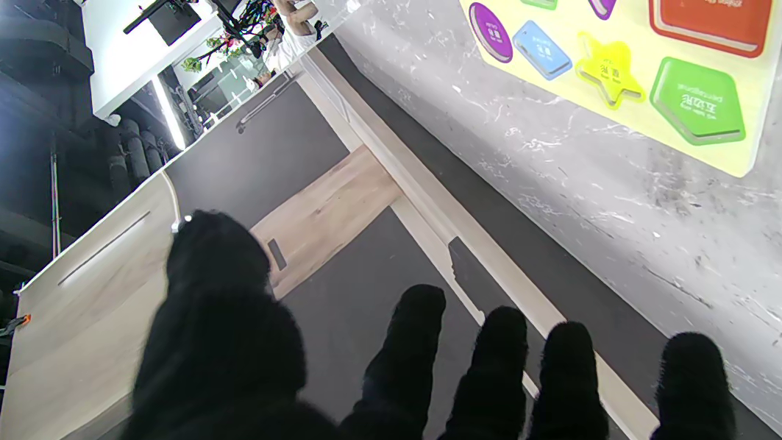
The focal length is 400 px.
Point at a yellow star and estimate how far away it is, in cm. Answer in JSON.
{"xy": [609, 71], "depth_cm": 22.2}
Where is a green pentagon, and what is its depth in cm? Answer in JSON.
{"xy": [697, 102], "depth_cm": 18.7}
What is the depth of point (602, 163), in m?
0.31
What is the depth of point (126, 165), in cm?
295.0
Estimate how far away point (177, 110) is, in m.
3.77
